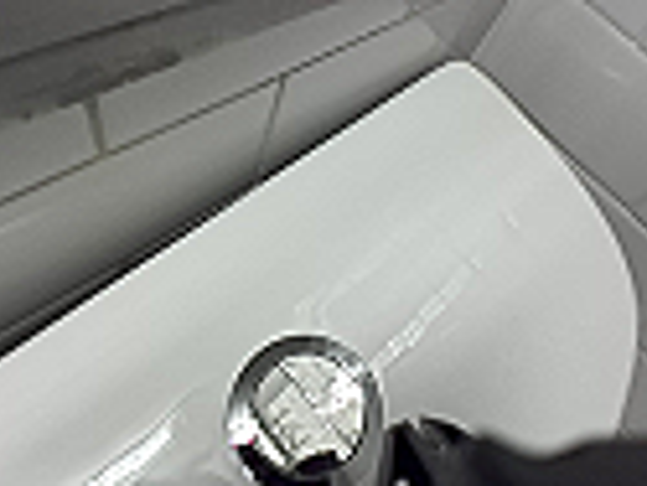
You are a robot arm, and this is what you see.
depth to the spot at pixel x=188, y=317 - 25.3 centimetres
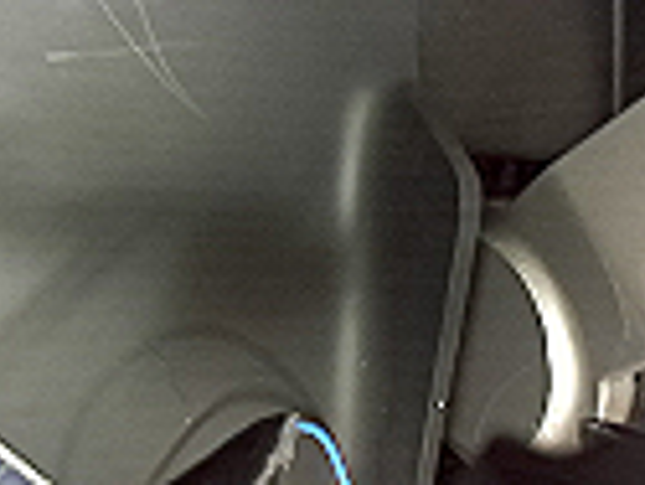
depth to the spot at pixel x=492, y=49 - 25.7 centimetres
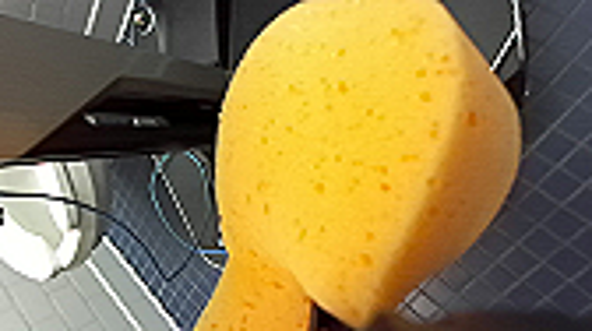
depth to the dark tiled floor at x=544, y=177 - 56.5 centimetres
